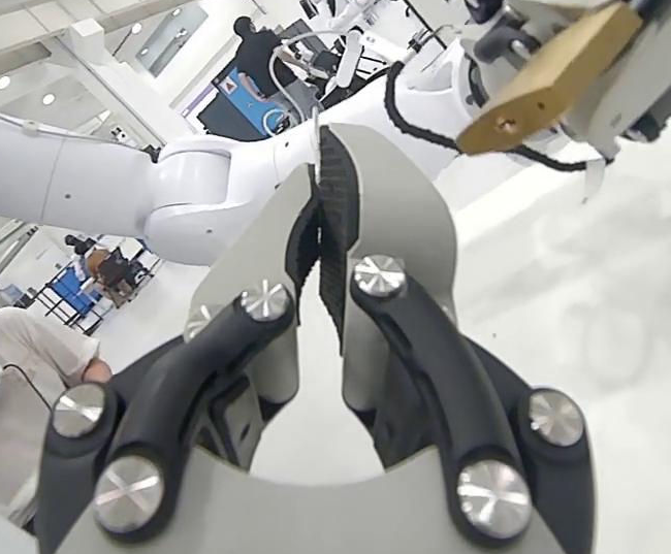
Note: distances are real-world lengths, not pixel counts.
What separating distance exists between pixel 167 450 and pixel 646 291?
13.02 inches

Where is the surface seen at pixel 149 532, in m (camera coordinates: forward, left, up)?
(0.059, 0.020, -0.028)

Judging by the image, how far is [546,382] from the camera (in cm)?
33.6

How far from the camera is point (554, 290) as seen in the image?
0.38m

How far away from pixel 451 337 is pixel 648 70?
96 mm

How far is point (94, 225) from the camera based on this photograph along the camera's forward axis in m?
0.47

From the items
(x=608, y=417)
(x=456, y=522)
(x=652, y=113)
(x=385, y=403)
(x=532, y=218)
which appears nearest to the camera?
(x=456, y=522)

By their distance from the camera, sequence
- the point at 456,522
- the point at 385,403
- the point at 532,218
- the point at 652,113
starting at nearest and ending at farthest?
the point at 456,522 < the point at 385,403 < the point at 652,113 < the point at 532,218

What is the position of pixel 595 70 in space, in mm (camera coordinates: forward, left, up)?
(110, -61, 47)

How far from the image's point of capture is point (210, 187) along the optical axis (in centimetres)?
45.0

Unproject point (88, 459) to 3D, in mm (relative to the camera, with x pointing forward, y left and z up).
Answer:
(70, 33, -25)

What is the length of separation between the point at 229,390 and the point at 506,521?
0.141 ft

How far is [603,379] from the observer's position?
0.31 meters

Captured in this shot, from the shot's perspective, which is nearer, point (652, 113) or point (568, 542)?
point (568, 542)

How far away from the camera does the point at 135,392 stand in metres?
0.08

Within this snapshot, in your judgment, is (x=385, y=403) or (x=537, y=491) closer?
(x=537, y=491)

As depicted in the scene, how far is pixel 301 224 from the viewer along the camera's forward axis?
10.9cm

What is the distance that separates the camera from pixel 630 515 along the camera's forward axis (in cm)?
25.0

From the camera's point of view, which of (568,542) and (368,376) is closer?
(568,542)

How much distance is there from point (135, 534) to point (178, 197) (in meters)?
0.43

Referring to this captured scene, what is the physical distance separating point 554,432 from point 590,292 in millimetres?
314

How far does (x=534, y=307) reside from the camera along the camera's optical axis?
0.39 m
